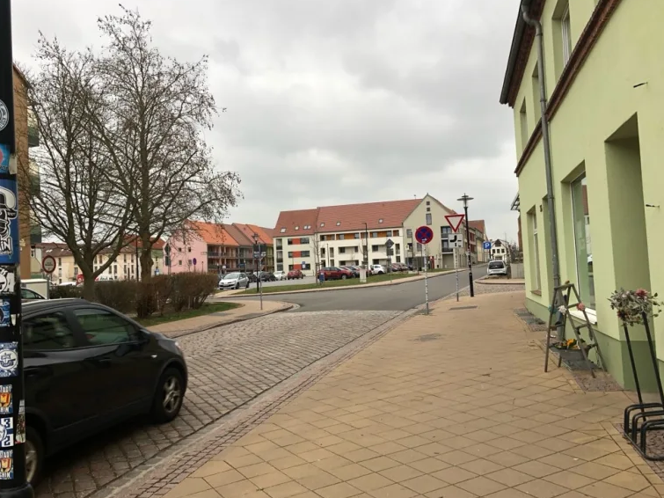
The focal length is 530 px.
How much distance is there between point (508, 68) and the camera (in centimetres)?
1340

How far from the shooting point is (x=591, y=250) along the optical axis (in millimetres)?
7269

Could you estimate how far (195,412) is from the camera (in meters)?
6.49

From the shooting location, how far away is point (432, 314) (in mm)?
16382

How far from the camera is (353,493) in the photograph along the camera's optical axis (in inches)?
148

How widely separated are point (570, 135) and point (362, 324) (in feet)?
28.9

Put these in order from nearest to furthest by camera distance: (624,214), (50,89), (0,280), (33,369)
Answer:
1. (0,280)
2. (33,369)
3. (624,214)
4. (50,89)

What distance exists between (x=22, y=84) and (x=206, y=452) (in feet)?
63.3

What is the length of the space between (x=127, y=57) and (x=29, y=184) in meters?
8.37

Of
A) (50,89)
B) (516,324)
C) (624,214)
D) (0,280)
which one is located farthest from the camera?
(50,89)

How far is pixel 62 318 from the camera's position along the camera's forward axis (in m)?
4.94

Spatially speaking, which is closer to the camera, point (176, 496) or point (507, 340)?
point (176, 496)

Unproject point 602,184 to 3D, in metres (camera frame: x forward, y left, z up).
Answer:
(6.19, -3.18, 0.76)

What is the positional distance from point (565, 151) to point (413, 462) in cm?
586

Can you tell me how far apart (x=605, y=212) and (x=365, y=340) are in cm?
660

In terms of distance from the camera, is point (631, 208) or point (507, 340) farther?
point (507, 340)

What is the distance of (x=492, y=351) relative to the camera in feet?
30.1

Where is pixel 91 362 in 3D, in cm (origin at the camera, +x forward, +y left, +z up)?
(486, 223, -106)

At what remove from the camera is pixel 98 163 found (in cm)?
2021

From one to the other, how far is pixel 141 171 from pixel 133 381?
59.3 ft

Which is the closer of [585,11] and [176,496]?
[176,496]

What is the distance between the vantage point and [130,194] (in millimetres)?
20723

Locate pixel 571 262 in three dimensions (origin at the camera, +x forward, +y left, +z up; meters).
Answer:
(8.82, -4.00, -0.23)
